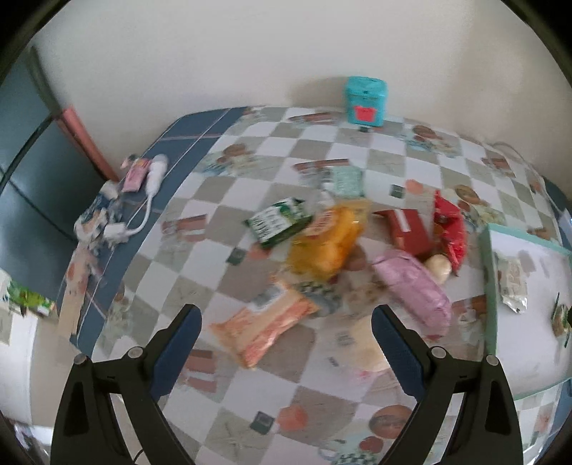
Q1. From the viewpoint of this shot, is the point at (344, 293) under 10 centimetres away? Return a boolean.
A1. False

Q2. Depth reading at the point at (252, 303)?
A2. 20.5 centimetres

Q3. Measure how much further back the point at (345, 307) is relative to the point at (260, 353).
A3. 3.7 centimetres

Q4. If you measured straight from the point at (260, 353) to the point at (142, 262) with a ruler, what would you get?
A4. 25.4 centimetres

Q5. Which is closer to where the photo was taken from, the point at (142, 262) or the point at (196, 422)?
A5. The point at (196, 422)

